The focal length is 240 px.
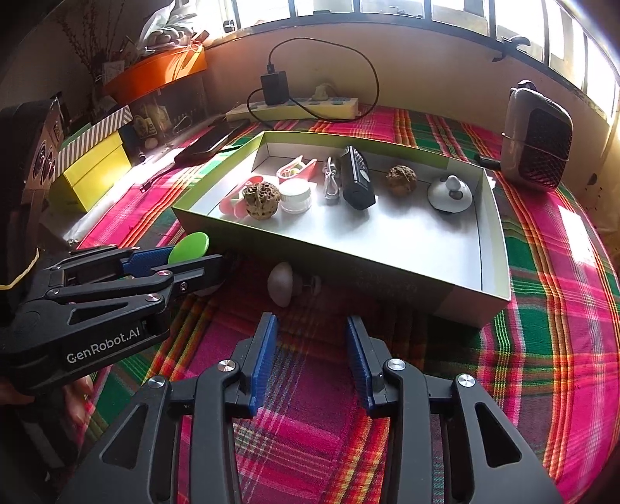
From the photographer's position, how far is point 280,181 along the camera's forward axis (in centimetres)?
20.7

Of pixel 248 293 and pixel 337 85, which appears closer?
pixel 248 293

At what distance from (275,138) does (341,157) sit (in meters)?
0.088

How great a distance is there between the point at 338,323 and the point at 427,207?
5.18 inches

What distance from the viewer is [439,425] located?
89 millimetres

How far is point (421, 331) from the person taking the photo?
0.405 ft

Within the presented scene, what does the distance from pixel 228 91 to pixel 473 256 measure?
62.7 centimetres

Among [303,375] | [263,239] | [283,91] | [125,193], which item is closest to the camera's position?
[303,375]

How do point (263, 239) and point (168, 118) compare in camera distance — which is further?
point (168, 118)

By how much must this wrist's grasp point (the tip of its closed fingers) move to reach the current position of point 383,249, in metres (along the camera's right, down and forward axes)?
(0.053, -0.044, 0.035)

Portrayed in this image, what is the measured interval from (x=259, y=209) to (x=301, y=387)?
0.127 metres

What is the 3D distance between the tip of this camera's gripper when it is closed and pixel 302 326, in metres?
0.008

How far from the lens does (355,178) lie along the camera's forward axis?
6.80 inches

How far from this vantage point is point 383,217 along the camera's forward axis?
18.4 cm

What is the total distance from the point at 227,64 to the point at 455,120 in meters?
0.543

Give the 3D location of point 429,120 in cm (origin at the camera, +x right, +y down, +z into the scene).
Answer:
(23.1, -26.6, 35.3)

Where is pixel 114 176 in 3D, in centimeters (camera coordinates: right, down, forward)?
(-38.6, -16.7, 33.5)

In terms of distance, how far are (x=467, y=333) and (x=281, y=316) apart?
116 millimetres

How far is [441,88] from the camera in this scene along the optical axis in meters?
0.328

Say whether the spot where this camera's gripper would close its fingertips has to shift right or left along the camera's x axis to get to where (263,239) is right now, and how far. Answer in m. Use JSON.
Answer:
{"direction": "left", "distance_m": 0.028}

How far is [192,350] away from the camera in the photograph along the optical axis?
0.427 ft

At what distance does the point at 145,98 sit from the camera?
1.129 ft

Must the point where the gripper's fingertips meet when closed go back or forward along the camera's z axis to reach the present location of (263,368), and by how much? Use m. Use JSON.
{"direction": "back", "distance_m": 0.046}

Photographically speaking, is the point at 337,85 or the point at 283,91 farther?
the point at 337,85

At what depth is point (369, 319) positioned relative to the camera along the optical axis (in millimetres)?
133

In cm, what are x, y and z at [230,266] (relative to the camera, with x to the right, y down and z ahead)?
(-5.6, 0.5, 16.8)

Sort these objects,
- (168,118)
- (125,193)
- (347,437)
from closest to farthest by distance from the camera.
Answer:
(347,437), (125,193), (168,118)
